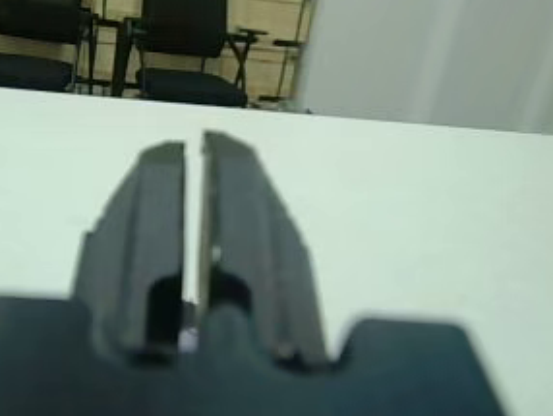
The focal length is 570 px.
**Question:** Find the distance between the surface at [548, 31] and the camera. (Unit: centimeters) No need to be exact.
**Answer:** That's 332 centimeters.

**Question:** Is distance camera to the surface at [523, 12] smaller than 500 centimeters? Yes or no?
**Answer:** yes

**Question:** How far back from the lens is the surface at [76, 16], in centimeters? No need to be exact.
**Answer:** It's 274 centimeters away.

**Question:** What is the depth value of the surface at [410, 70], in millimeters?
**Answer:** It's roughly 3368 millimeters from the lens.

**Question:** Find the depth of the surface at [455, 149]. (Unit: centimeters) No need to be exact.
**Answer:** Approximately 70 centimeters.

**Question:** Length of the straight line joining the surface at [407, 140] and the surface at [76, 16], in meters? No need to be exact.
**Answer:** About 2.50 meters, straight-line.

